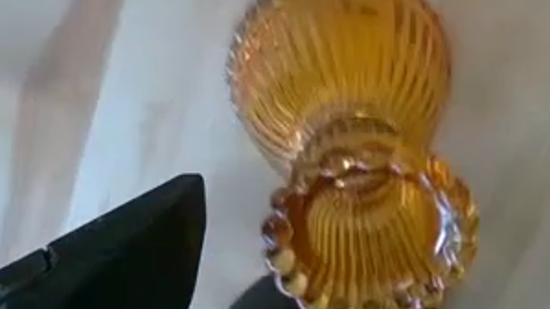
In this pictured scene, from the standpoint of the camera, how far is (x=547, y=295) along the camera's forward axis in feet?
0.719

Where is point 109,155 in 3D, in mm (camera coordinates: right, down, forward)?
(-53, 0, 202)

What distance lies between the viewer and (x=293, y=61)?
0.149 m

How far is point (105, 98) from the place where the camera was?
19.3 centimetres

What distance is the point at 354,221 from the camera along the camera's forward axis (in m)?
0.105

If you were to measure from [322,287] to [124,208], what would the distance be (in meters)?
0.035

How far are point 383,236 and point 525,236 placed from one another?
12.7 centimetres

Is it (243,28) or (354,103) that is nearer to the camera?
(354,103)

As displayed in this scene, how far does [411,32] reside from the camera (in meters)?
0.159

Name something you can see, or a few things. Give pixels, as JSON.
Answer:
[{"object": "amber bottle-shaped holder", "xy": [343, 125]}]

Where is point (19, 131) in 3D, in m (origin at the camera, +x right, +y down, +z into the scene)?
(-0.081, -0.008, 0.200)

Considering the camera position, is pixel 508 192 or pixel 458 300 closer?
pixel 508 192

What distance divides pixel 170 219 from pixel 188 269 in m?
0.013

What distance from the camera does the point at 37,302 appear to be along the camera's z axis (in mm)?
68

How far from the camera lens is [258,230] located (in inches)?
8.36

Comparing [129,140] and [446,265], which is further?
[129,140]

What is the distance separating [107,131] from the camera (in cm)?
19.8

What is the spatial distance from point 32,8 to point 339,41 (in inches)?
3.73
